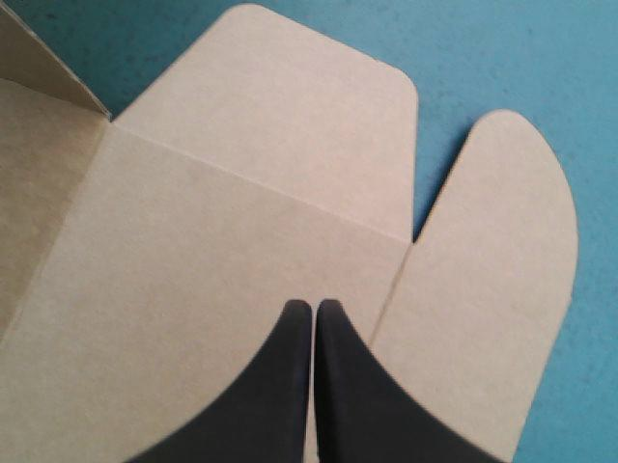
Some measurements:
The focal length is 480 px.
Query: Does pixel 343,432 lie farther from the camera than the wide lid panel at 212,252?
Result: No
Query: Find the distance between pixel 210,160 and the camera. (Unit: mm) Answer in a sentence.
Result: From the viewpoint of this photo, pixel 210,160 is 278 millimeters away.
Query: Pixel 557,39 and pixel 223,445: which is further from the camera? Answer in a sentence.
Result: From the camera's viewpoint, the farther of pixel 557,39 and pixel 223,445 is pixel 557,39.
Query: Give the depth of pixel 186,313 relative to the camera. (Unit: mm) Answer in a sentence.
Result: From where the picture was taken, pixel 186,313 is about 270 millimeters away.
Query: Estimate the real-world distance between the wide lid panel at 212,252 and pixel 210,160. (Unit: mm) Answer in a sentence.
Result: The segment joining the wide lid panel at 212,252 and pixel 210,160 has a length of 53 millimeters.
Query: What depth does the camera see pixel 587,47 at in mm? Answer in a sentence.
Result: The distance between the lens and pixel 587,47 is 305 millimeters.
